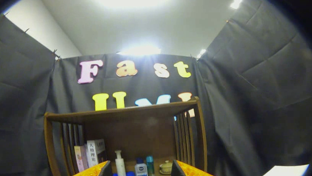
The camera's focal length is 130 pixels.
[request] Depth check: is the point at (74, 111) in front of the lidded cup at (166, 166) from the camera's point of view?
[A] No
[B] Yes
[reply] [A] No
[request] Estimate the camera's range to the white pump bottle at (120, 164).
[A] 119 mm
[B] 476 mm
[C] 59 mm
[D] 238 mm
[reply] [B] 476 mm
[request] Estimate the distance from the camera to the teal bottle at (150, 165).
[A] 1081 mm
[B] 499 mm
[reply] [B] 499 mm
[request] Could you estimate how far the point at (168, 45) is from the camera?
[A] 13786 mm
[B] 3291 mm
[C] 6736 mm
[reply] [B] 3291 mm
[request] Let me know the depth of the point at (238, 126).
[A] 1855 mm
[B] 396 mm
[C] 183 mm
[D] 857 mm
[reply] [D] 857 mm
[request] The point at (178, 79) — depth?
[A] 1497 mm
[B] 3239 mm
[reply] [A] 1497 mm
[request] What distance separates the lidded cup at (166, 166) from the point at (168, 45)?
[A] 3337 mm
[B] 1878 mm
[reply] [A] 3337 mm
